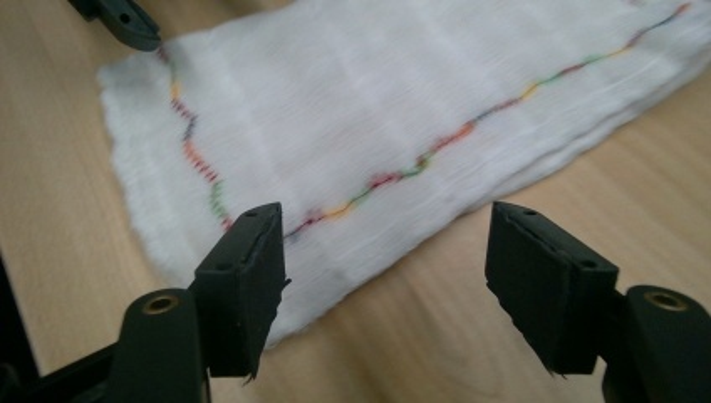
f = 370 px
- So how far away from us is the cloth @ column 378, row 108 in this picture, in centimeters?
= 16.3
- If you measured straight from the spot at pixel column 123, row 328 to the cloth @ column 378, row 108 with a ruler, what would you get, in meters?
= 0.131
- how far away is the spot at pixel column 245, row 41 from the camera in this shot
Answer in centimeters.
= 17.7
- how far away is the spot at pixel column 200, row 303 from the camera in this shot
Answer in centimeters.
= 6.7
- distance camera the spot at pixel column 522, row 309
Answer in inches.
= 3.2
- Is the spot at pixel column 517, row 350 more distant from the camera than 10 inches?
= no
